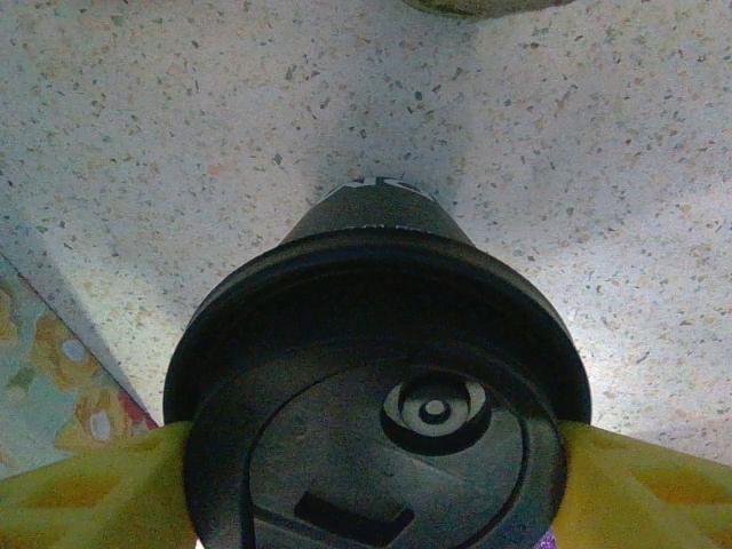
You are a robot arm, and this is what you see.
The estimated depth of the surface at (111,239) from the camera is 194 mm.
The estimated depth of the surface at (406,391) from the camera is 73 mm.
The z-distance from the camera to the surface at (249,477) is 80 mm.
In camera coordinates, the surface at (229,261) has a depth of 197 mm.
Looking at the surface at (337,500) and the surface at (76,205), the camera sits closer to the surface at (337,500).
